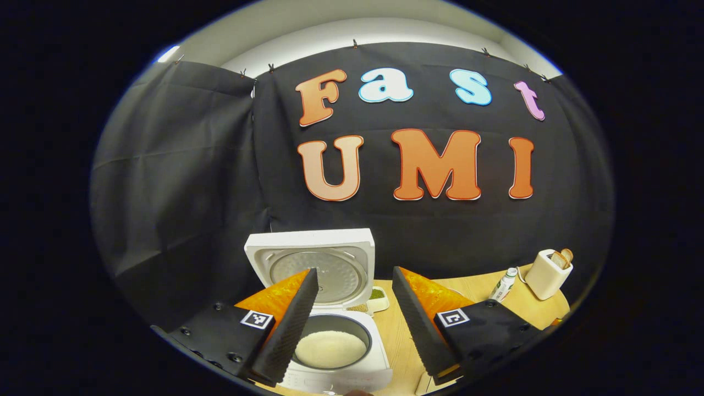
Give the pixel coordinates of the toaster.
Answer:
(547,267)

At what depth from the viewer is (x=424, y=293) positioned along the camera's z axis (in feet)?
0.31

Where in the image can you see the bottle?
(503,285)

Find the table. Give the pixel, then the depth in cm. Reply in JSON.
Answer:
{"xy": [478, 289], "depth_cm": 49.2}

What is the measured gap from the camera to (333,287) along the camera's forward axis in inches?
12.92

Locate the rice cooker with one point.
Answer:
(335, 352)

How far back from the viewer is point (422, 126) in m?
0.59

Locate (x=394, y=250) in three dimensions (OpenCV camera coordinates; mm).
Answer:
(181, 249, 717)

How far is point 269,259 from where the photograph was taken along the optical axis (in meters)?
0.29

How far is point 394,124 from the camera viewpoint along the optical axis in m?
0.64

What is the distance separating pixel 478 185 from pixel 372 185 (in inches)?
17.25

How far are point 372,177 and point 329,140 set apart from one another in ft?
0.93

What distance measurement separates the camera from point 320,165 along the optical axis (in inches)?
31.93

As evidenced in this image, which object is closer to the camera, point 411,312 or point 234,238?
point 411,312

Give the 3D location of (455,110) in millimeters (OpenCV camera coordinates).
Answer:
(408, -401, 526)

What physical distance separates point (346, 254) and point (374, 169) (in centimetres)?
49.6

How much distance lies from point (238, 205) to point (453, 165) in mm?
1010

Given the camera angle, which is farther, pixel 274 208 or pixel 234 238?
pixel 274 208

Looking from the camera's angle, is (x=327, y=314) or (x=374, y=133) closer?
(x=327, y=314)

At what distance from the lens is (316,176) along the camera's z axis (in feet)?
2.73

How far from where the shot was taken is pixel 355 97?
678 mm
